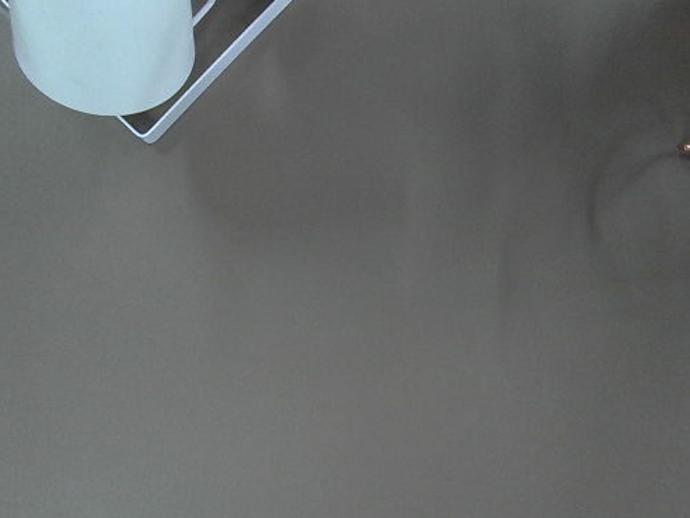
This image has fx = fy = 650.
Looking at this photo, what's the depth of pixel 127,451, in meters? Close to 0.351 meters.
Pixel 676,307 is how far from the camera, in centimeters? About 35.5 centimeters from the camera.
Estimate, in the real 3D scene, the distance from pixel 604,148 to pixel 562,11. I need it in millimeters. Roughly 80 millimeters.
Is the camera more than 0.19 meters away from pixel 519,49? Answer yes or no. yes
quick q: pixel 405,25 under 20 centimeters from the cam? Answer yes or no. no
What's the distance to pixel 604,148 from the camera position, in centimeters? It's about 36.1 centimeters away.
